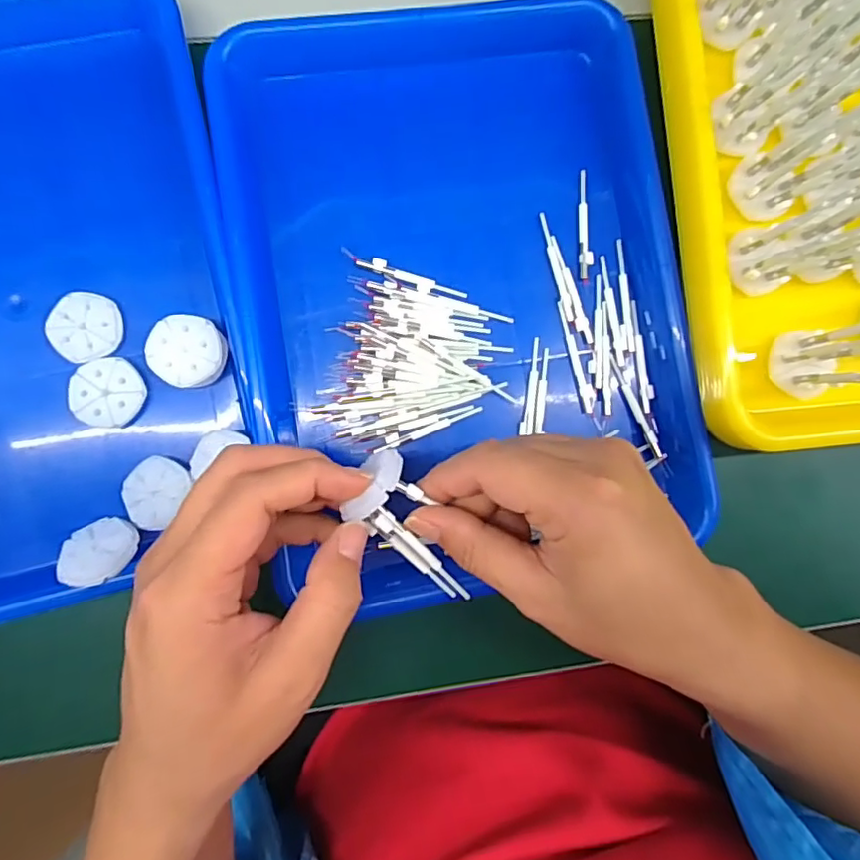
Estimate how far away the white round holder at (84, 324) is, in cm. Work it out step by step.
Endpoints: (43, 328), (124, 328)
Real size ≈ 4.5 cm
Apparent size = 124 - 43 = 81 px
Focal length ≈ 570 px
Distance = focal length × real size / apparent size = 570 × 4.5 / 81 = 31.7 cm
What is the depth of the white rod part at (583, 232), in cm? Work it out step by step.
Endpoints: (584, 169), (586, 282)
Real size ≈ 6.9 cm
Apparent size = √((586 - 584)² + (282 - 169)²) = 113 px
Distance = focal length × real size / apparent size = 570 × 6.9 / 113 = 34.8 cm
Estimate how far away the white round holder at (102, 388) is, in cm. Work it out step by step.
Endpoints: (67, 393), (148, 393)
Real size ≈ 4.5 cm
Apparent size = 148 - 67 = 81 px
Distance = focal length × real size / apparent size = 570 × 4.5 / 81 = 31.7 cm
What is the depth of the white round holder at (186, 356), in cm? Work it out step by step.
Endpoints: (144, 351), (228, 351)
Real size ≈ 4.7 cm
Apparent size = 228 - 144 = 84 px
Distance = focal length × real size / apparent size = 570 × 4.7 / 84 = 31.9 cm
